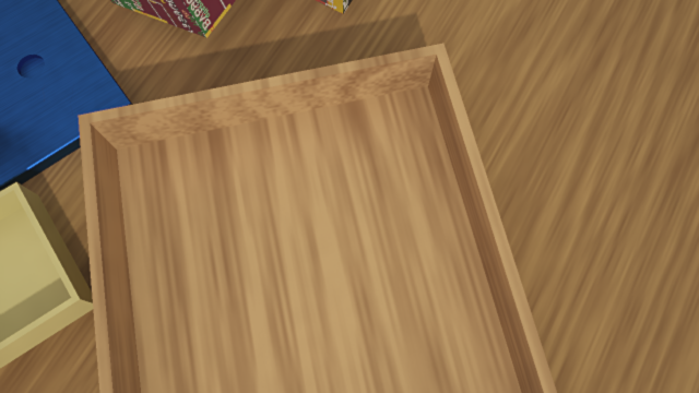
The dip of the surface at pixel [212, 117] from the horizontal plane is 90 degrees.
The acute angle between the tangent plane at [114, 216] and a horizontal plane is 90 degrees.
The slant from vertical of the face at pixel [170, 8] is 0 degrees.
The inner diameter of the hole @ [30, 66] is 0.6 in.
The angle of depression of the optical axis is 71 degrees.
